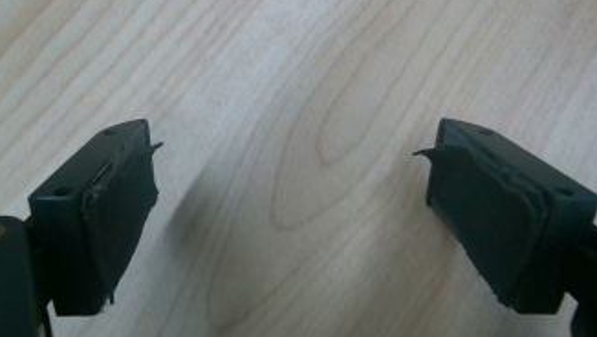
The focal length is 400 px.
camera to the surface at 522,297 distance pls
Looks like 0.076 metres.
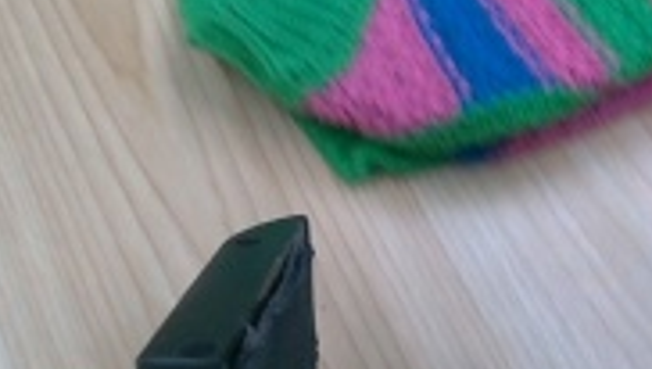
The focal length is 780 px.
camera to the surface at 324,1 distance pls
Looks like 0.157 metres.
